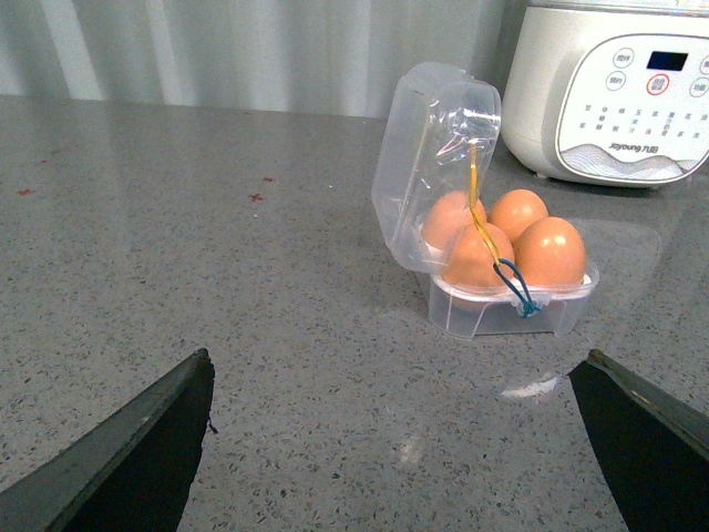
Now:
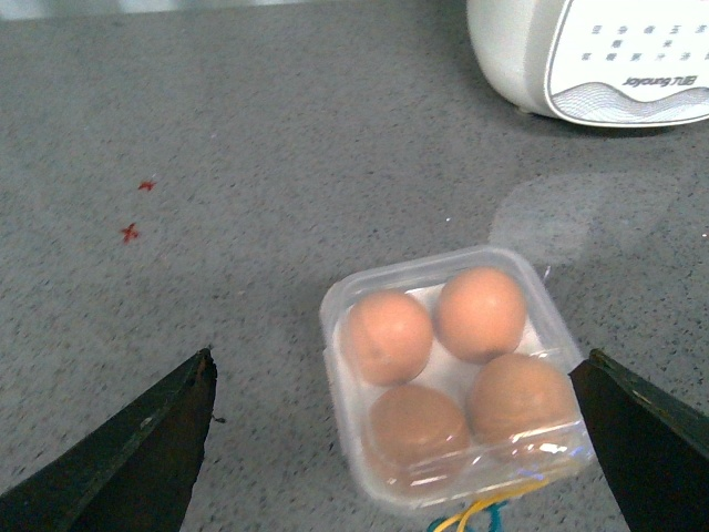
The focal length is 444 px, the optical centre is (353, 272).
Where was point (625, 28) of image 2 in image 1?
[606, 108]
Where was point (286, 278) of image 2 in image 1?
[370, 226]
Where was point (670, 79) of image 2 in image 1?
[640, 147]
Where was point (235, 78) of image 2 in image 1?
[330, 143]
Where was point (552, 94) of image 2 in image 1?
[561, 151]
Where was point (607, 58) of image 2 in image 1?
[596, 127]
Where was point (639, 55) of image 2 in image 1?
[617, 128]
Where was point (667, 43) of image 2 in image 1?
[634, 121]
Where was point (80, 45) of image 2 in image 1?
[219, 120]
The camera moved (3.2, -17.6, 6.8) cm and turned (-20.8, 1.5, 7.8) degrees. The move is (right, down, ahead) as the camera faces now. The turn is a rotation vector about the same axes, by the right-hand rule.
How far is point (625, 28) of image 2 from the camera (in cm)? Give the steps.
In image 1: (606, 108)
Lens distortion: small
With the camera's turn undone = (606, 108) rotated by (20.8, -1.5, -7.8) degrees = (611, -155)
Parallax in y = -155 − 28 = -183 px
Pixels from centre = -155 − 272 = -427 px
Depth = (focal length × move down − pixels from centre × move ahead) / parallax = (444 × (-17.6) − (-427) × 6.8) / (-183) = (-7814.4 − (-2903.6)) / (-183) = -4910.8 / (-183) = 26.8 cm
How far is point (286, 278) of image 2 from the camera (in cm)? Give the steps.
In image 1: (370, 226)
Lens distortion: small
With the camera's turn undone = (370, 226) rotated by (20.8, -1.5, -7.8) degrees = (341, 48)
Parallax in y = 48 − 278 = -230 px
Pixels from centre = 48 − 272 = -224 px
Depth = (focal length × move down − pixels from centre × move ahead) / parallax = (444 × (-17.6) − (-224) × 6.8) / (-230) = (-7814.4 − (-1523.2)) / (-230) = -6291.2 / (-230) = 27.4 cm
